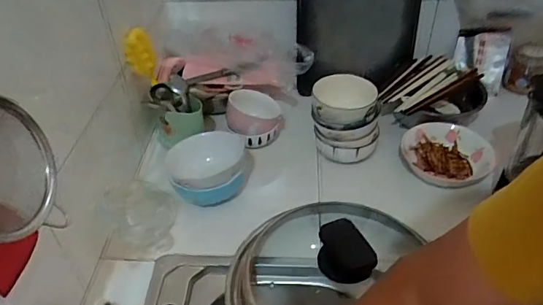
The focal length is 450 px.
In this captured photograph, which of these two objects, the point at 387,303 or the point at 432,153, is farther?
the point at 432,153

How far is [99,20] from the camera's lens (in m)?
0.791

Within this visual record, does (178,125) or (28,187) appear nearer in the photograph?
(28,187)

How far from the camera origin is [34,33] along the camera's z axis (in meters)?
0.863

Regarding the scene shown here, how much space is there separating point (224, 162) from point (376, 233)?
0.303m

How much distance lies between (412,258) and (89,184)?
1.642 feet

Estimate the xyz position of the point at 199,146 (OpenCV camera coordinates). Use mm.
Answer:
(-133, -12, 839)

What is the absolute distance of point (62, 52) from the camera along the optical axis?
0.904m

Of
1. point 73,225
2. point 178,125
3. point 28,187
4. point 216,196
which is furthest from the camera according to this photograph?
point 178,125

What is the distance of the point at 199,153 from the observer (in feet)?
2.733

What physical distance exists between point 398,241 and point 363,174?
0.226 m

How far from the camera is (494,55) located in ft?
3.544

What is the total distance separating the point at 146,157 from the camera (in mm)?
990

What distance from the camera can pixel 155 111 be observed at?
2.825 ft

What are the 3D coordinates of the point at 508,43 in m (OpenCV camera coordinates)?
(0.567, -0.261, 1.083)

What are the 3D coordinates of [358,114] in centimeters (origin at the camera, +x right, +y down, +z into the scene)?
(15.7, -6.8, 81.5)

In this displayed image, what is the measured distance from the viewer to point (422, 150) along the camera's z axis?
0.911 metres

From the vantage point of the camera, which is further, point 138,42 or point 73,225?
point 138,42

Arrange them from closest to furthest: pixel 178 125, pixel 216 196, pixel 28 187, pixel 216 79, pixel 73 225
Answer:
1. pixel 28 187
2. pixel 73 225
3. pixel 216 196
4. pixel 178 125
5. pixel 216 79

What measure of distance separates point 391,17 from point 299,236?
2.124 feet

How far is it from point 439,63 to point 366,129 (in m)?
0.394

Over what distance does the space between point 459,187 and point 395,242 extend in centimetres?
16.9

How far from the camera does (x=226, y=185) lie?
780 mm
